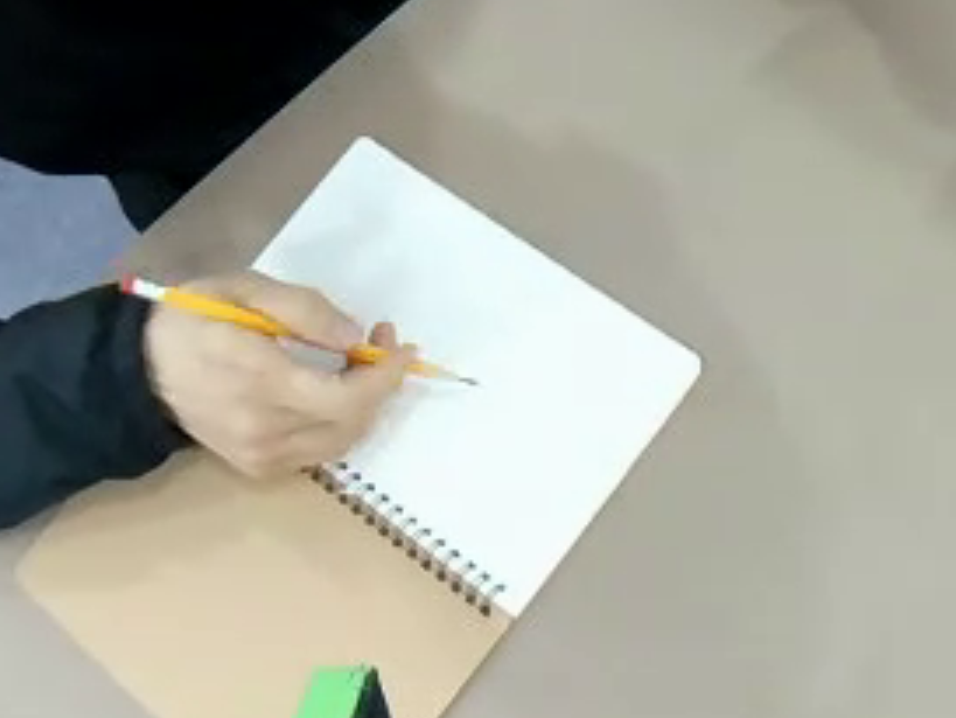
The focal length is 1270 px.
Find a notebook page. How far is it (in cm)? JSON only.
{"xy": [506, 467], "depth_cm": 55.9}
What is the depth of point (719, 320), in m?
0.576
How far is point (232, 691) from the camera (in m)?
0.534
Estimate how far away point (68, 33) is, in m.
0.596
